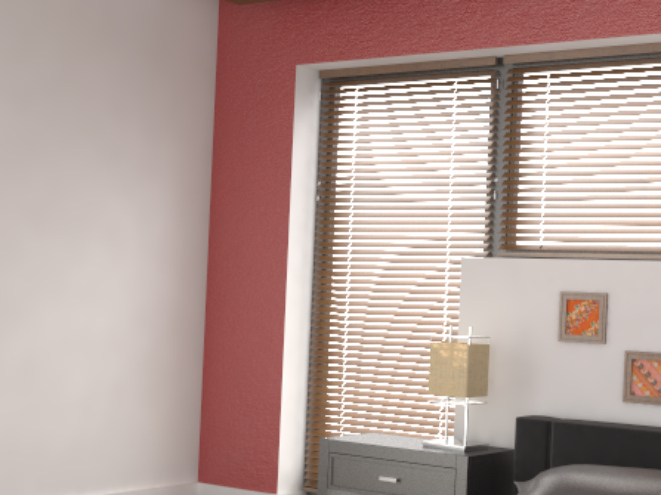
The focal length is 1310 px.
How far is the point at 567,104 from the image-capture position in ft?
18.6

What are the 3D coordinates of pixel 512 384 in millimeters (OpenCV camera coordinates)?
(747, 565, 5376)

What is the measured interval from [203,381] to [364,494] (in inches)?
49.5

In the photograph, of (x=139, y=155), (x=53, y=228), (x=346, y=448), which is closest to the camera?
(x=346, y=448)

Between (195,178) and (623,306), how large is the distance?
2.30 metres

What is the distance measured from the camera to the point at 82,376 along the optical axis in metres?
5.82

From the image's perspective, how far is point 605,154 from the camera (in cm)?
551

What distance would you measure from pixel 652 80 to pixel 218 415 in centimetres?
260

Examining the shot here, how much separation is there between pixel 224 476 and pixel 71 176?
1.67 m

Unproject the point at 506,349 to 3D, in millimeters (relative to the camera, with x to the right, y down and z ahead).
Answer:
(725, 421, 5400)

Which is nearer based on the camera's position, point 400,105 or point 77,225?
point 77,225

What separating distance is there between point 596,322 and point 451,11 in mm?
1545

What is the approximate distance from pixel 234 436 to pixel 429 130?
175cm

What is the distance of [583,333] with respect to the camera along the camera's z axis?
5205 mm

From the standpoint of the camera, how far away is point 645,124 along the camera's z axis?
17.9 ft

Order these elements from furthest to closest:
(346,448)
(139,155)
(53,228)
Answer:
(139,155) → (53,228) → (346,448)

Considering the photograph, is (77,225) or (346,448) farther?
(77,225)

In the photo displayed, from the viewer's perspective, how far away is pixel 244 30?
6447mm

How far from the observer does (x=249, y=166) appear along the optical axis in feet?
20.9

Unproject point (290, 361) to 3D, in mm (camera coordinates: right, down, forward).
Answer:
(-191, 544, 6243)

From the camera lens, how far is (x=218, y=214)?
255 inches

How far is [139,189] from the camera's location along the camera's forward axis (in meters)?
6.11

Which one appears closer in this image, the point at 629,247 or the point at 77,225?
the point at 629,247
